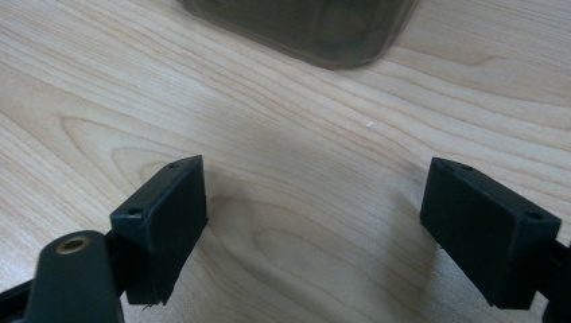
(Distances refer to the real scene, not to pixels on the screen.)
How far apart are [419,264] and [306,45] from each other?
0.102 meters

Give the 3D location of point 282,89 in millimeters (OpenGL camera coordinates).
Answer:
(-1, 32, -130)

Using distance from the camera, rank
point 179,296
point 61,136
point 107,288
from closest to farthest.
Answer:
1. point 107,288
2. point 179,296
3. point 61,136

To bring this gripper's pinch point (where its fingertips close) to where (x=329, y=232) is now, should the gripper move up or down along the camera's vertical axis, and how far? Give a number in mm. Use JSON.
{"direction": "down", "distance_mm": 18}

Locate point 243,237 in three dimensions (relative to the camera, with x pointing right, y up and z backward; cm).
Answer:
(-1.4, -2.6, -9.9)

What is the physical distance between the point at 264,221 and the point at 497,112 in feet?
0.354

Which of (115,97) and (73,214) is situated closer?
(73,214)

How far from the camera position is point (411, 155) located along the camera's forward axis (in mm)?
114

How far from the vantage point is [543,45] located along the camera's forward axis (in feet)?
0.467

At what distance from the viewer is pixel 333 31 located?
0.424 ft

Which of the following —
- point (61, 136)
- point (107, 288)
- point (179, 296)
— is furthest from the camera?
point (61, 136)

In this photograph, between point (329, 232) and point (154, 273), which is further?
point (329, 232)

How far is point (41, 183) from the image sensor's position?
0.109 m

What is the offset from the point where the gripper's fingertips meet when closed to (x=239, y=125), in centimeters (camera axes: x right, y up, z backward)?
(-2.8, 2.1, -0.8)

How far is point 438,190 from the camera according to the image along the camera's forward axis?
0.083 meters

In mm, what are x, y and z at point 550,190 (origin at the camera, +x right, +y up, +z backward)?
(97, -11, -106)

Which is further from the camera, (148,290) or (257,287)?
(257,287)

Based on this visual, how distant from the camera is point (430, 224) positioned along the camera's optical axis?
0.095m

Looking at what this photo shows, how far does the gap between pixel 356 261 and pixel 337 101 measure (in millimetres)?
66

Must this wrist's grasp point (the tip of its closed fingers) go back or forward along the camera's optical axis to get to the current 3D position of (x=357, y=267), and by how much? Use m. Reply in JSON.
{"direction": "back", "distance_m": 0.018}

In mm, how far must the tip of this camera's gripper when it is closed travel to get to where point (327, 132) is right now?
21

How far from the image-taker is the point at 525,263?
61 mm

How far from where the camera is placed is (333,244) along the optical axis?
0.098 metres

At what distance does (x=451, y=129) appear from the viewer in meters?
0.119

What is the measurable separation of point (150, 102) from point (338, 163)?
0.278 feet

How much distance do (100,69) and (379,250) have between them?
145 millimetres

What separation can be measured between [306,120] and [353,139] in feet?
0.068
